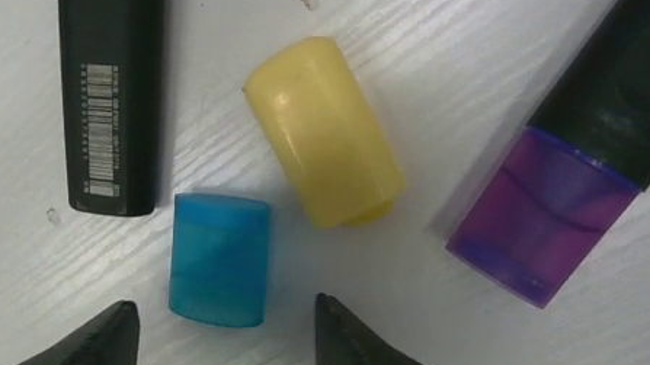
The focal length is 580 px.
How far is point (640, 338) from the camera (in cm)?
13.5
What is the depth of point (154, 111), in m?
0.14
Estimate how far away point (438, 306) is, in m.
0.14
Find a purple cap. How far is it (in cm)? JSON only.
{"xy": [543, 214], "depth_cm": 11.9}
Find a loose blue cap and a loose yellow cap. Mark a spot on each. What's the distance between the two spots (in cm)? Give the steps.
Loose blue cap: pixel (221, 256), depth ≈ 14.1 cm
Loose yellow cap: pixel (325, 130), depth ≈ 12.7 cm
Offset in the image plane ≈ 3.7 cm
Depth offset = 14.1 − 12.7 = 1.4 cm
Total distance = √(offset in the image plane² + depth offset²) = √(3.7² + 1.4²) = 4.0 cm
